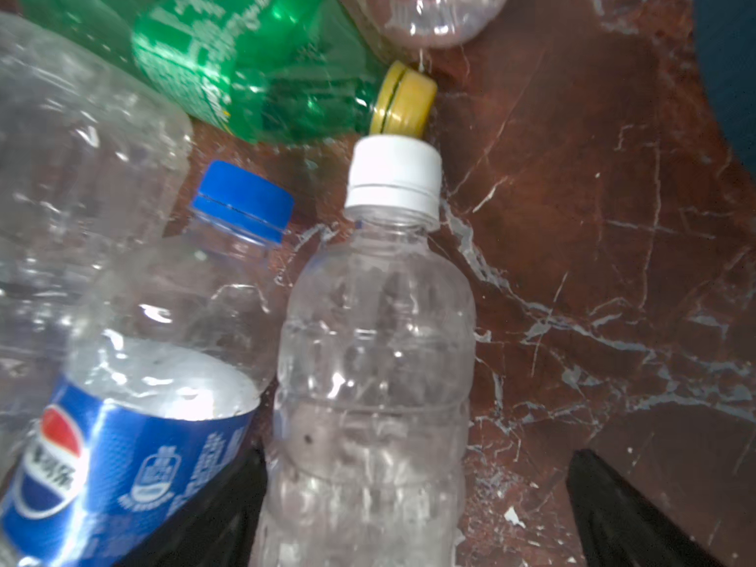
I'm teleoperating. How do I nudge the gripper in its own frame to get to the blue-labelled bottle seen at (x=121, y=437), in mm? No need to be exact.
78 mm to the left, then 10 mm up, then 1 mm forward.
